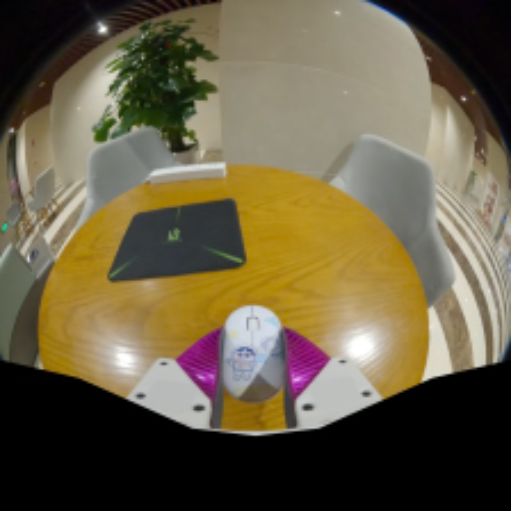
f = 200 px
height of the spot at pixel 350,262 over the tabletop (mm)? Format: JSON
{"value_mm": 0}
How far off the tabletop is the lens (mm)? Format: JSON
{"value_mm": 232}
